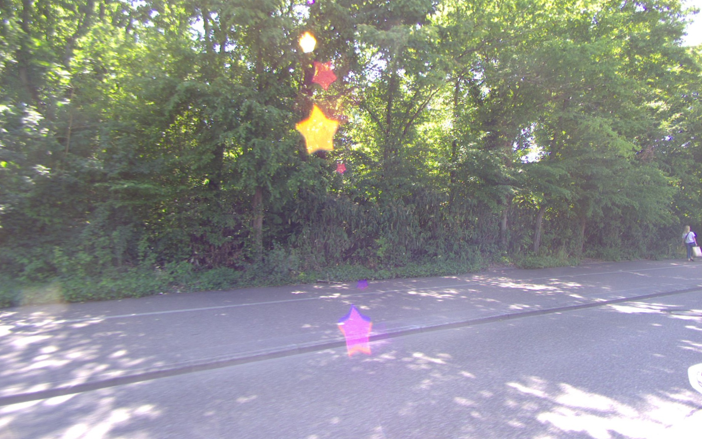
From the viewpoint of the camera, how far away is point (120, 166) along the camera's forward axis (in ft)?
27.1

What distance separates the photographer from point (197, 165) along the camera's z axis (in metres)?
9.16

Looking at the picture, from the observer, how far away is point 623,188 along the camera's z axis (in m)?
15.3

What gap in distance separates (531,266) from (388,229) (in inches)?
219

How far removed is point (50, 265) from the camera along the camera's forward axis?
769 cm

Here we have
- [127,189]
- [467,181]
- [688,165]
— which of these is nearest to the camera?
[127,189]

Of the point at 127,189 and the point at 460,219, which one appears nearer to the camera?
the point at 127,189

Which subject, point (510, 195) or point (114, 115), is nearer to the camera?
point (114, 115)

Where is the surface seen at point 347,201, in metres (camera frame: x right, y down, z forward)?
(-0.10, -0.49, 10.71)

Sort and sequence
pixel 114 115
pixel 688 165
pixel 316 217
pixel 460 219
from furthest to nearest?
pixel 688 165
pixel 460 219
pixel 316 217
pixel 114 115

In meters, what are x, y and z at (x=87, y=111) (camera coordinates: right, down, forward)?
(-6.90, -2.71, 9.62)

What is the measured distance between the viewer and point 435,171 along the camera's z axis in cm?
1636

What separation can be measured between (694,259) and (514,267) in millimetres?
10545

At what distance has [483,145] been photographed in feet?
47.5

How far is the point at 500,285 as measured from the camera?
29.3 feet

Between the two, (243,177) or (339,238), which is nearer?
(243,177)

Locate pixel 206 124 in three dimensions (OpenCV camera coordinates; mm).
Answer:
(-3656, -2328, 9346)

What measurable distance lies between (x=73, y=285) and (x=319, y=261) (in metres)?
5.78

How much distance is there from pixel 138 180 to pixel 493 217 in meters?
13.5

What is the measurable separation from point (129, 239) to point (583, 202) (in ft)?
53.3

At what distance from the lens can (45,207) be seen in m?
8.12

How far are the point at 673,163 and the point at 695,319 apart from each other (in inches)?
734

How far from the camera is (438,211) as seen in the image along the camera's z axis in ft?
48.2
